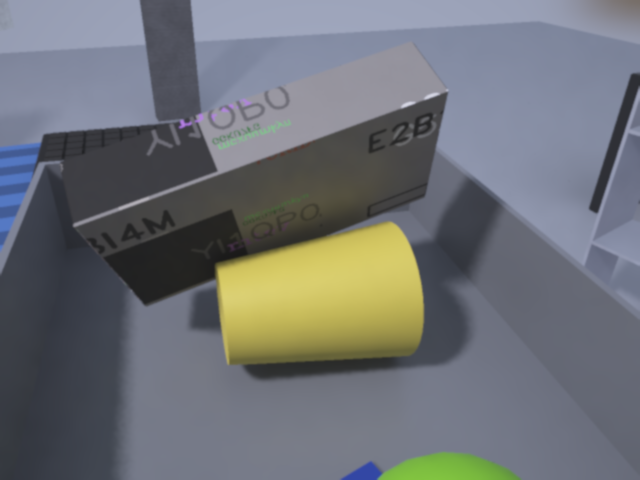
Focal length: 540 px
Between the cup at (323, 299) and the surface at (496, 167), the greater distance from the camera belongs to the surface at (496, 167).
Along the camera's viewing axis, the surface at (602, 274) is 136 cm out.
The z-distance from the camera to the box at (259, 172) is 25 cm.
